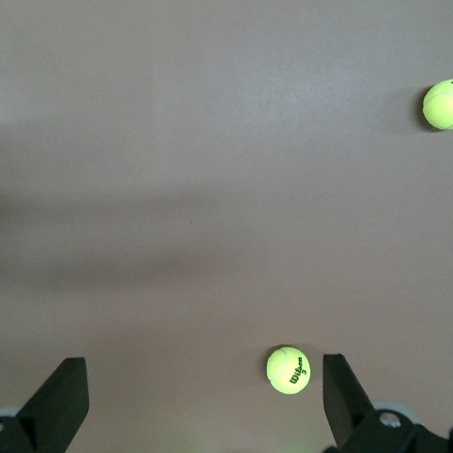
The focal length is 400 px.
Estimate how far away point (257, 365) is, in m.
0.66
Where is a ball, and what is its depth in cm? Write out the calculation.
Location: (451, 100)
Endpoints: (450, 80), (450, 128)
Size in pixels = 128 - 80 = 48 px
True size: about 6.3 cm
Distance = focal length * true size / size in pixels = 400 * 6.3 / 48 = 52.5 cm
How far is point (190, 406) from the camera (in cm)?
67.4
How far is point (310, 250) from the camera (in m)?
0.62
